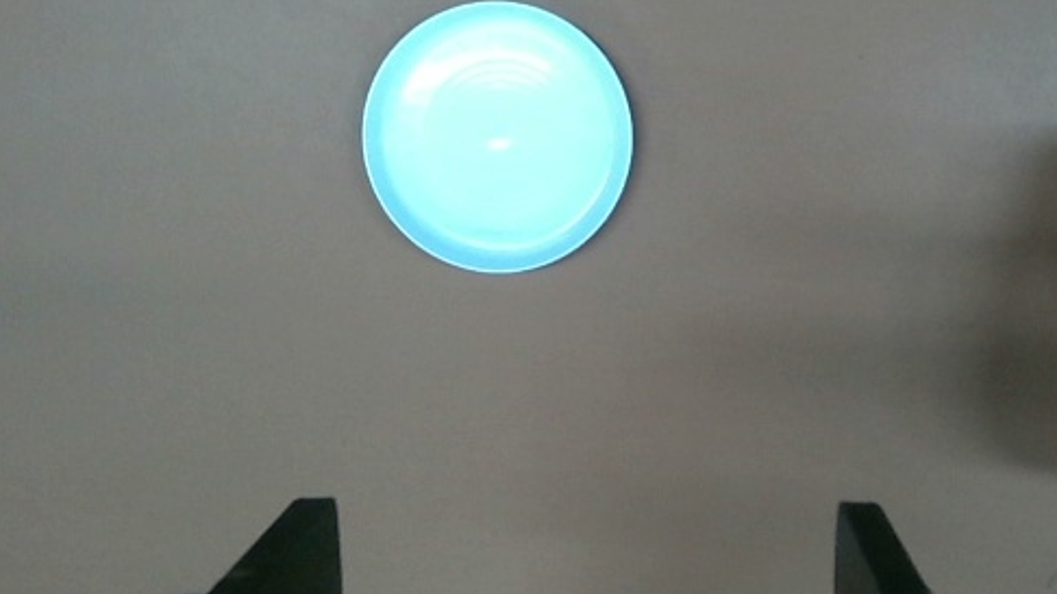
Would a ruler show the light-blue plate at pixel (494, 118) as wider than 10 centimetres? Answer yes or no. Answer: yes
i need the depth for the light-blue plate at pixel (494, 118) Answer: About 59.1 centimetres from the camera.
